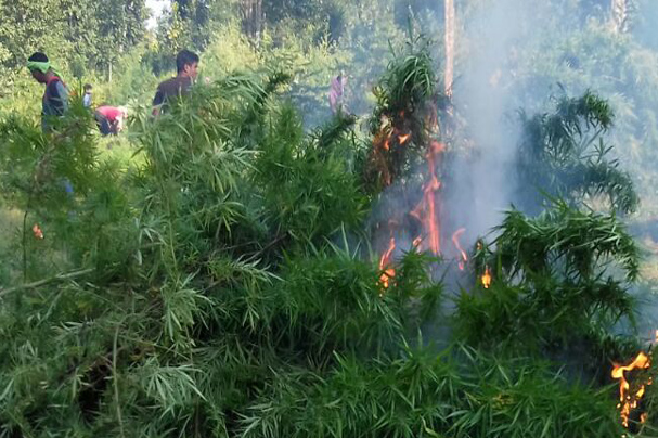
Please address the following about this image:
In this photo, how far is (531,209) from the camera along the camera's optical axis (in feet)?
18.2

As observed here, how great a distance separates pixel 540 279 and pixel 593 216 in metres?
0.32

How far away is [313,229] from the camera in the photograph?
14.1 feet

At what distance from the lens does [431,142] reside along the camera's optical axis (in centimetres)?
549

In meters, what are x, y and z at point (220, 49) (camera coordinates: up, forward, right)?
(1.74, 11.11, -1.10)

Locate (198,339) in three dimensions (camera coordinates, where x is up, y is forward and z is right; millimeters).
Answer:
(-459, 4031, -489)

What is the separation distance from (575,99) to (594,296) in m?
1.92

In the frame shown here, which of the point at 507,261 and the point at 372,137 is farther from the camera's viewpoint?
the point at 372,137

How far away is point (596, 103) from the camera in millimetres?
5303

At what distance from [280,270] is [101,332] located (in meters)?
0.73

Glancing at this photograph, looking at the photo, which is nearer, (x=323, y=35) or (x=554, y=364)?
(x=554, y=364)

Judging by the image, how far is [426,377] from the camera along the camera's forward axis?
372 centimetres

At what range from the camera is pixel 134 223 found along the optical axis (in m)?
4.12

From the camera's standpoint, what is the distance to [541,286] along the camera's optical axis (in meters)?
3.95

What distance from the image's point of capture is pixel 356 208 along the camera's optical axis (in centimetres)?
447

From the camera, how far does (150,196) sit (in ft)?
13.8

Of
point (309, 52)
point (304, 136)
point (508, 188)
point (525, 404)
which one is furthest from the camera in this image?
point (309, 52)

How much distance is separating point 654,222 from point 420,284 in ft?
12.5

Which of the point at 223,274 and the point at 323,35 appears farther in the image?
the point at 323,35

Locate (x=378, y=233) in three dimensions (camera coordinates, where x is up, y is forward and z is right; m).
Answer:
(-0.07, 5.04, 0.24)

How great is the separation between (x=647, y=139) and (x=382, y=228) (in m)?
3.67

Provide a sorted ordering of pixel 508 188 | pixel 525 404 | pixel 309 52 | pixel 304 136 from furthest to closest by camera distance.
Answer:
pixel 309 52 → pixel 508 188 → pixel 304 136 → pixel 525 404

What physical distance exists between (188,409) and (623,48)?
16.8 feet
